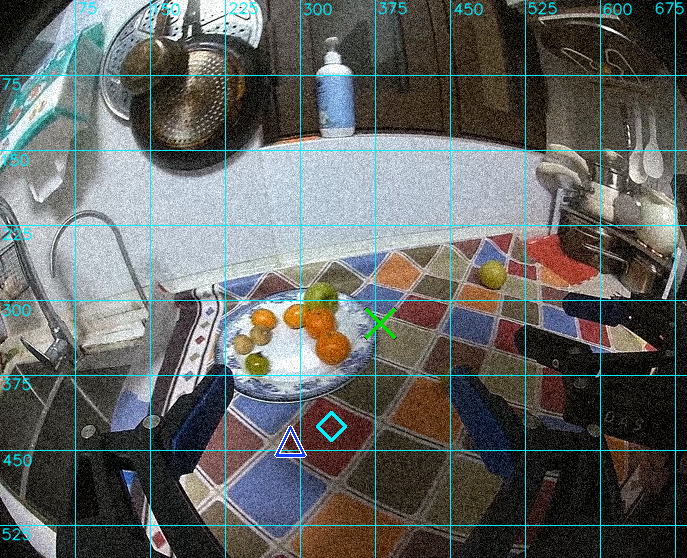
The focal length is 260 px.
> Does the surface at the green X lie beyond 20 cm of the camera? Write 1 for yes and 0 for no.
1
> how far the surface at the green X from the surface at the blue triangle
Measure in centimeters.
Looks like 20.3 cm.
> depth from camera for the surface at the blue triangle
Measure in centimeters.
The depth is 22.2 cm.
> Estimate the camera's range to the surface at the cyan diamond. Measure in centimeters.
Looks like 23.5 cm.
